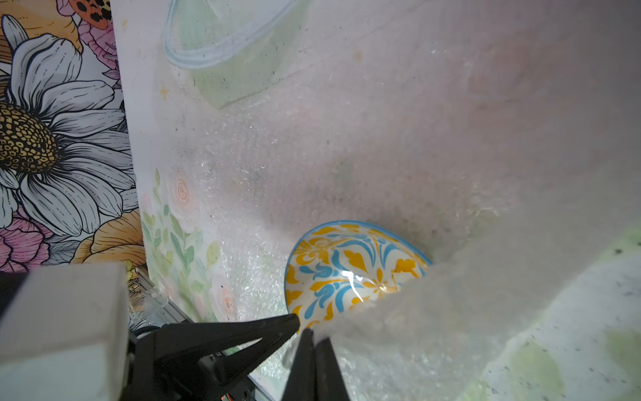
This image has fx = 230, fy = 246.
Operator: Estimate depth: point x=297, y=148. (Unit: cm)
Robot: 21.0
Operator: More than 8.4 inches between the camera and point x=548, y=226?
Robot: No.
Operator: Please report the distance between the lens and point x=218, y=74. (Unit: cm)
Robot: 24.9
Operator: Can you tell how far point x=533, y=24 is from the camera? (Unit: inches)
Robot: 4.7
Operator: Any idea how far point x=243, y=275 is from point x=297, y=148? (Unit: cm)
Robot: 18.0
